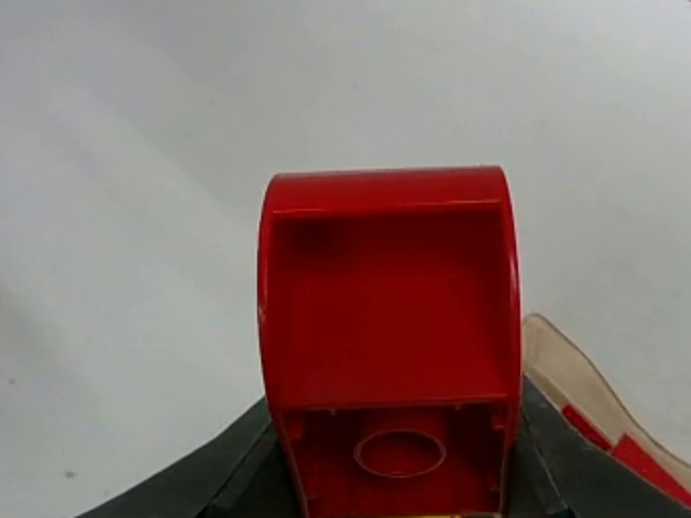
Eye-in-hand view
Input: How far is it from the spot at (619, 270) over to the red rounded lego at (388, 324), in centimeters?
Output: 37.7 cm
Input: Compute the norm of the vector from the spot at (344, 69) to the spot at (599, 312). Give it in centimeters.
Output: 23.8 cm
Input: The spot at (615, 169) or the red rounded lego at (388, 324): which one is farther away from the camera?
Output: the spot at (615, 169)
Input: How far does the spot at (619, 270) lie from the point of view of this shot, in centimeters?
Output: 44.8 cm
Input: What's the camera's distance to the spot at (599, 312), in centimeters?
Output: 43.9 cm
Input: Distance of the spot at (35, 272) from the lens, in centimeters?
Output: 51.2 cm
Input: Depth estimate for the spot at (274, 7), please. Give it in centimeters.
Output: 57.8 cm
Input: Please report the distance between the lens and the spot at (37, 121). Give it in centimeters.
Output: 56.5 cm
